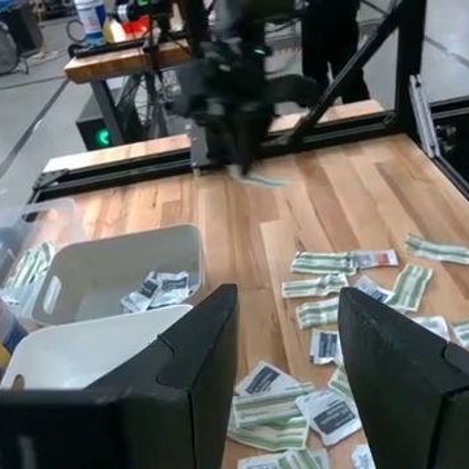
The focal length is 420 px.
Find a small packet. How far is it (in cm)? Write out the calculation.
Position in the image: (327, 409)
Edges: (315, 391), (347, 436)
Span in pixels = √((347 − 315)² + (436 − 391)²) = 55 px
True span ≈ 5.0 cm
Distance = focal length × true span / span in pixels = 420 × 5.0 / 55 = 38.2 cm
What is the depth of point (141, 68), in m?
1.642
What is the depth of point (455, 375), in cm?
6.3
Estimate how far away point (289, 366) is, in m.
0.457
